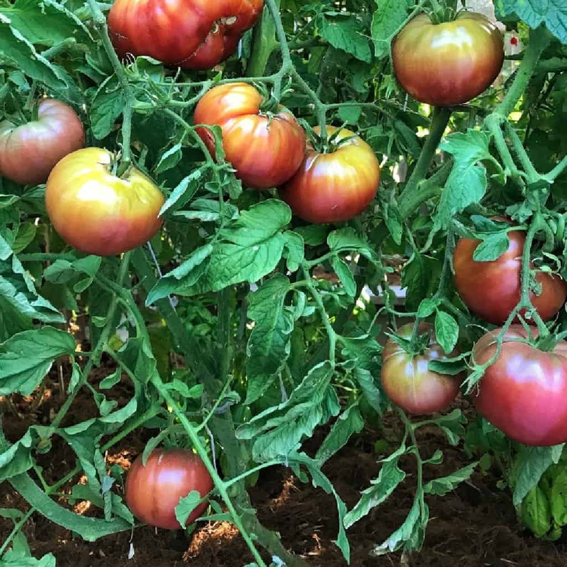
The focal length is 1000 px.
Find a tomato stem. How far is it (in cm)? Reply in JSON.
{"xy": [524, 70], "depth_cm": 84.7}
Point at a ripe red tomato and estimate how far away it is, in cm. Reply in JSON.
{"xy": [101, 204], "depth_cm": 74.4}
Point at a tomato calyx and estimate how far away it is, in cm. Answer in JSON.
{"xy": [412, 343], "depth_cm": 85.5}
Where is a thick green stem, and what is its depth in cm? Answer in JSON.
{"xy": [526, 273], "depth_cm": 77.0}
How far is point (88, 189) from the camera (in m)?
0.74
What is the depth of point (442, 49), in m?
0.83
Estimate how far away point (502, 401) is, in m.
0.79
